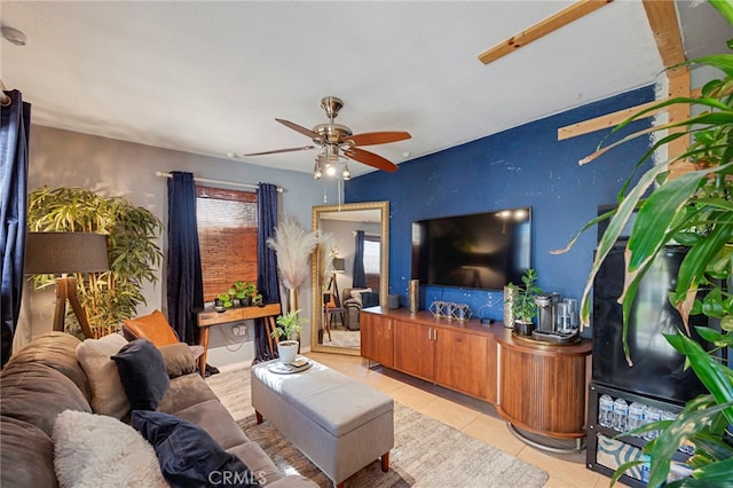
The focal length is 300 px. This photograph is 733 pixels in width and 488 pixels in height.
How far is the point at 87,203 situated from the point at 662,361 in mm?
4249

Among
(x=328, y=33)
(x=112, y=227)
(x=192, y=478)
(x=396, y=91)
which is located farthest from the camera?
(x=112, y=227)

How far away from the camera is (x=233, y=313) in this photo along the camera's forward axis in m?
3.59

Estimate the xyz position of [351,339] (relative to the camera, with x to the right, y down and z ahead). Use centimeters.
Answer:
(-22, 133, 425)

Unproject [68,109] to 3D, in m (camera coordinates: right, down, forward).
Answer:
(-2.46, -1.11, 2.51)

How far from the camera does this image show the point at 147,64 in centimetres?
192

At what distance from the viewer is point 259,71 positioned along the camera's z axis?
6.56 feet

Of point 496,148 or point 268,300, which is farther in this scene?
point 268,300

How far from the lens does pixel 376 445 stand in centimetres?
187

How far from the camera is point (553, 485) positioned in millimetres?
1855

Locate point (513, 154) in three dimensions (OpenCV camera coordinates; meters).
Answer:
(1.38, -0.84, 2.86)

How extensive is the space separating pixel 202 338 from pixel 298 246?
1525 mm

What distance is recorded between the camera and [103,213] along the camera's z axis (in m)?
2.66

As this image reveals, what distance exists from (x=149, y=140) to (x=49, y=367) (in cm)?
253

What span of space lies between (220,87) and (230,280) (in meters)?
2.41

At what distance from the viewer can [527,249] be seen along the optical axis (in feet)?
8.94

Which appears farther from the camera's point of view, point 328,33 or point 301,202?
point 301,202

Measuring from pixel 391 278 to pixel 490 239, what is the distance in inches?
56.6

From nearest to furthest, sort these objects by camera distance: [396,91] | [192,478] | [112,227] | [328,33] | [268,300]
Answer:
[192,478]
[328,33]
[396,91]
[112,227]
[268,300]

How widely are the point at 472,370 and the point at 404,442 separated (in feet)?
2.77

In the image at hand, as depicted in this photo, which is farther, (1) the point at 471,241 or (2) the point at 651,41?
(1) the point at 471,241

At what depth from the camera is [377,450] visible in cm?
187

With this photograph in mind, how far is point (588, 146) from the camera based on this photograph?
243 centimetres
